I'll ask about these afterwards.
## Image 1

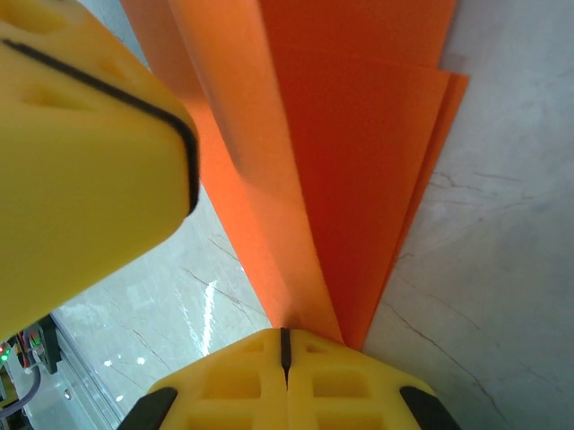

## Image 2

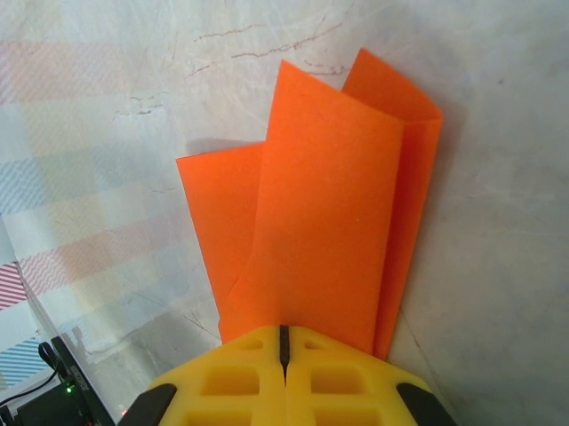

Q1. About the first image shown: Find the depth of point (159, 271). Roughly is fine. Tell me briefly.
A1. Depth: 136 millimetres.

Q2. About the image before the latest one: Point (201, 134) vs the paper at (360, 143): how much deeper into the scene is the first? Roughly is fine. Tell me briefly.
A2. Estimated 24 millimetres.

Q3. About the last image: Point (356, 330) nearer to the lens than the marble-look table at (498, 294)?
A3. no

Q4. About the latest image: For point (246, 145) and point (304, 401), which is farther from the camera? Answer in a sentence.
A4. That's point (246, 145).

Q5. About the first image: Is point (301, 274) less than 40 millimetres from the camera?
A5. no

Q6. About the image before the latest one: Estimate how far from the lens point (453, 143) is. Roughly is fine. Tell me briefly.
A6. Estimated at 54 millimetres.

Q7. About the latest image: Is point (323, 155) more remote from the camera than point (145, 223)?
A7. no

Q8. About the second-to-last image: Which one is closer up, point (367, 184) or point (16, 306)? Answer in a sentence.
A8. I'd say point (16, 306).

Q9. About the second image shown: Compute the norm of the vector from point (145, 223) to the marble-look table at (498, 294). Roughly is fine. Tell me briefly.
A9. Estimated: 125 millimetres.

